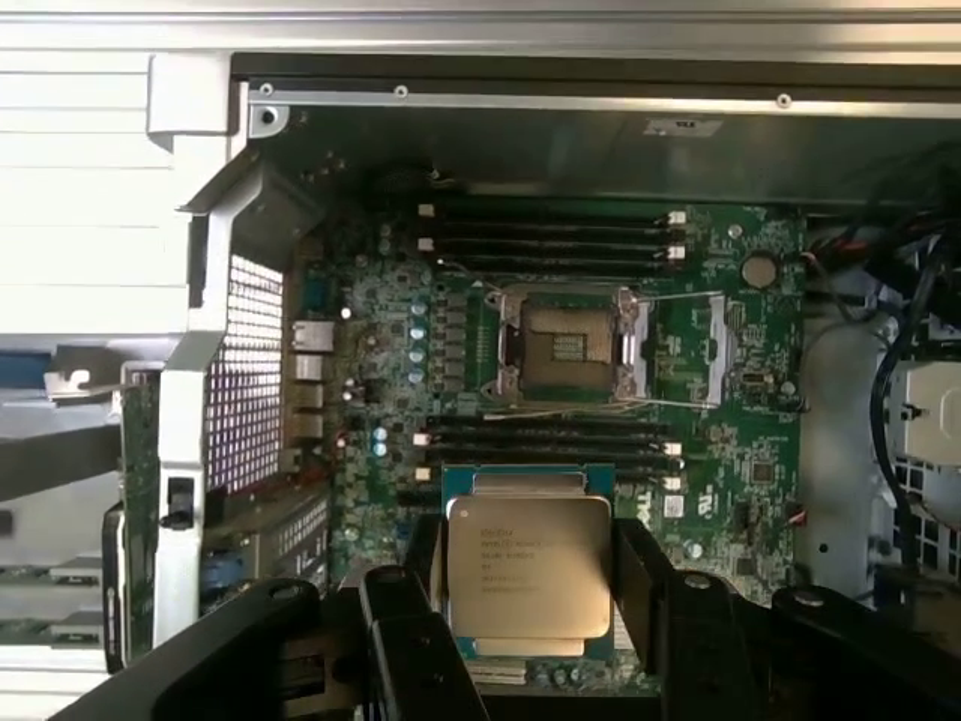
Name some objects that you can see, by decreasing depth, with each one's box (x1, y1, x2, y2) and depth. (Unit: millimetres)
- black RAM slot: [396, 487, 441, 509], 364 mm
- black RAM slot: [426, 415, 671, 437], 363 mm
- metal CPU socket: [482, 284, 650, 404], 363 mm
- black RAM slot: [428, 439, 673, 463], 362 mm
- black RAM slot: [432, 237, 668, 263], 362 mm
- green expansion card: [296, 197, 805, 692], 362 mm
- black RAM slot: [420, 206, 671, 234], 361 mm
- black RAM slot: [419, 222, 685, 246], 361 mm
- black RAM slot: [616, 467, 665, 485], 360 mm
- black RAM slot: [437, 255, 674, 279], 360 mm
- black RAM slot: [425, 445, 679, 473], 358 mm
- green expansion card: [120, 371, 161, 661], 325 mm
- metal CPU socket: [447, 496, 611, 640], 132 mm

